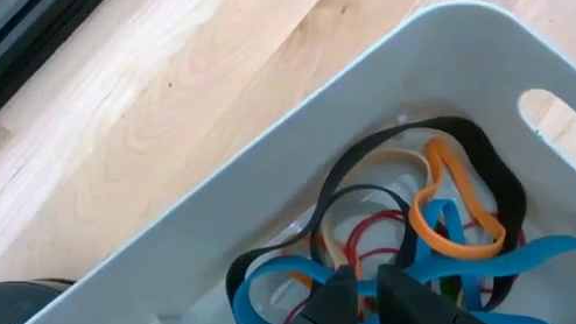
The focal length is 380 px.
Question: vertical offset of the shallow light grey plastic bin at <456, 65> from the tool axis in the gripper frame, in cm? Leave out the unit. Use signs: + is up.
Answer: 5.8

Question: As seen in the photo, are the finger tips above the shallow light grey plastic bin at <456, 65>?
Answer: No.

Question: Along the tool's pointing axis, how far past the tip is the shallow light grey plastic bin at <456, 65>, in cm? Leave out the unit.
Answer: 5.4

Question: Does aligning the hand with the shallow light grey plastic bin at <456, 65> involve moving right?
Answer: Yes.

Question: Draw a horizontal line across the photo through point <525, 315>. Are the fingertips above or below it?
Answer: Above.

